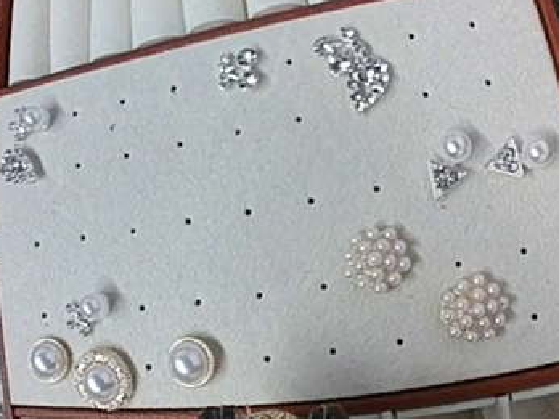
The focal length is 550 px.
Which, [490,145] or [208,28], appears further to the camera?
[208,28]

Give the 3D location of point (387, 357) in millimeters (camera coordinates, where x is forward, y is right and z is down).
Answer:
(112, 23, 31)

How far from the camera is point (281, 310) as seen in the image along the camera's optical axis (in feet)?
0.389

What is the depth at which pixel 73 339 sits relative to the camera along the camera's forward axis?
0.130 m

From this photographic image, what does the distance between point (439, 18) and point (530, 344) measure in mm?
75

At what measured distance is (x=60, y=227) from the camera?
133mm

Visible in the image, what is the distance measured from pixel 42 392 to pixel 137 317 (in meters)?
0.036

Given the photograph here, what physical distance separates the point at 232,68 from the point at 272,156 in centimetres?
2.4

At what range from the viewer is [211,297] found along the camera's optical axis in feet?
0.403

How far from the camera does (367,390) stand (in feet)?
0.370

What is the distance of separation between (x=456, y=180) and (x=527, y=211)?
1.7 cm

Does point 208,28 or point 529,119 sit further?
point 208,28

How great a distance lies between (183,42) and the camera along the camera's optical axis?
0.431 feet

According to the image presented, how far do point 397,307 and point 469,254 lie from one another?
19 mm

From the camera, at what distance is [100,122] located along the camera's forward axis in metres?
0.134

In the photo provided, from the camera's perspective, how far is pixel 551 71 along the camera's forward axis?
0.359 feet

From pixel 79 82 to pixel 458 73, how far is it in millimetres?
96

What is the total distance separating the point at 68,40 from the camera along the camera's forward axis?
14.2 cm

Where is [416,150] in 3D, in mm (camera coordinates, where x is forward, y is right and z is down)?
(115, 29, -12)

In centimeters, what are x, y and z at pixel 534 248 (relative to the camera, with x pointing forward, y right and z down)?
(10.8, 5.3, 0.9)
